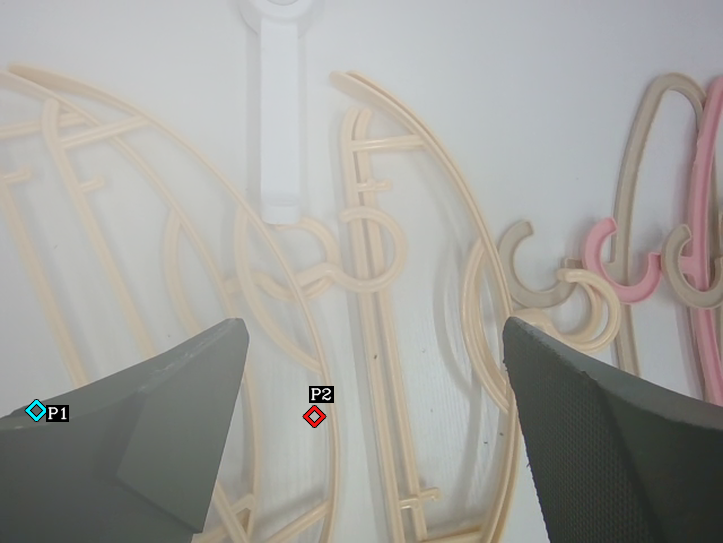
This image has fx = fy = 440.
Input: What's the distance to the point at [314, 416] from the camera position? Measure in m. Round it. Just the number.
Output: 0.32
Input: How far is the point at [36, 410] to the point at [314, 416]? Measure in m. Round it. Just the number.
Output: 0.26
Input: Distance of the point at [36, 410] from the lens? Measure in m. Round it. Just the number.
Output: 0.08
